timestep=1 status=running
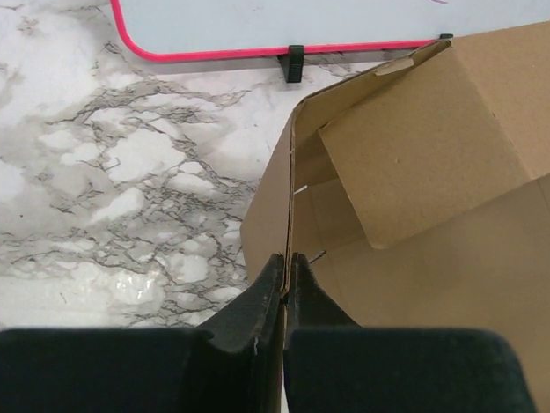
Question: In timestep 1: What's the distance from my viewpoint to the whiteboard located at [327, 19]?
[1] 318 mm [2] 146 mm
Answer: 1

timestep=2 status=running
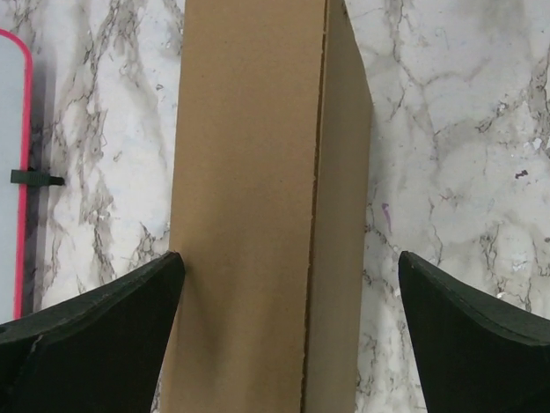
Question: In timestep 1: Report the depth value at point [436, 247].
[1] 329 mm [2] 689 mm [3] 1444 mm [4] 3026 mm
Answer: 1

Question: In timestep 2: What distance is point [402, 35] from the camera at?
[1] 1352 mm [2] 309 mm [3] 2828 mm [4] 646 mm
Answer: 2

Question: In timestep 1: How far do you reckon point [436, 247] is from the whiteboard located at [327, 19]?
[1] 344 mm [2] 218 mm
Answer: 2

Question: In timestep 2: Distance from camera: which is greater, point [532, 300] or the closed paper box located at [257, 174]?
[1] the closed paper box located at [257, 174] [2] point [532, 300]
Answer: 2

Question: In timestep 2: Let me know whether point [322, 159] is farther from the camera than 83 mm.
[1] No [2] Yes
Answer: 2

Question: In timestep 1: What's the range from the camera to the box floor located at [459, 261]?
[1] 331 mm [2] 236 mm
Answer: 1

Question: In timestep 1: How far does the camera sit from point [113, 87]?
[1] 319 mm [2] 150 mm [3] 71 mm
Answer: 1

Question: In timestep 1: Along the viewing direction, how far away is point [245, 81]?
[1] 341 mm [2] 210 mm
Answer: 1

